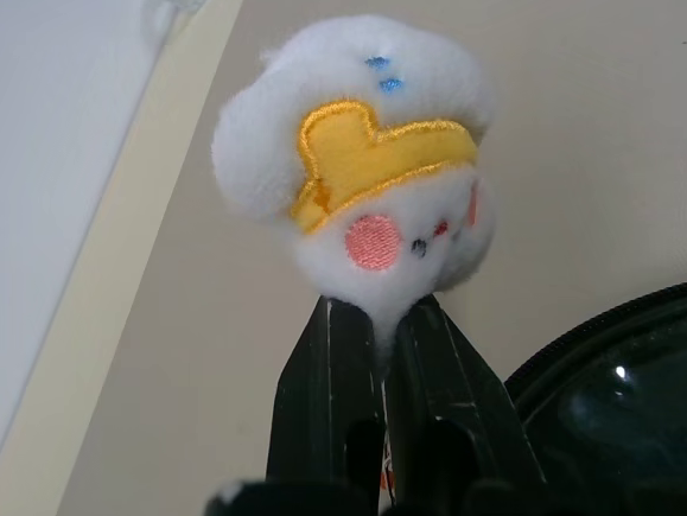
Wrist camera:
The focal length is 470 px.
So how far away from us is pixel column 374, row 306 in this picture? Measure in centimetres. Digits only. 7.6
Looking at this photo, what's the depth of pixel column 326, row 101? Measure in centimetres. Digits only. 7.8
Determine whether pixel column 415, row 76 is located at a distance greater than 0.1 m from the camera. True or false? false
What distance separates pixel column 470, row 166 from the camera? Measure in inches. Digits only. 3.2
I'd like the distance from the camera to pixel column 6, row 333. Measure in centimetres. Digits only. 45.8
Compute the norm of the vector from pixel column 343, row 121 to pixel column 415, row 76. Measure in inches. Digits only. 0.6
